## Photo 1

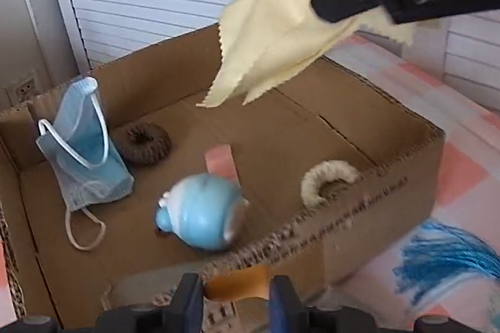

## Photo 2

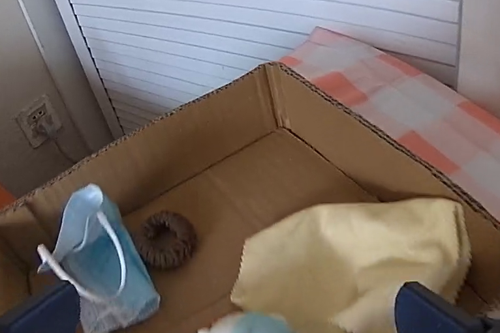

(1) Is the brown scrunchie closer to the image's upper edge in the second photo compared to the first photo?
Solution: No
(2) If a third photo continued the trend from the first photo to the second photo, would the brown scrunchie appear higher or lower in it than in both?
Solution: Lower
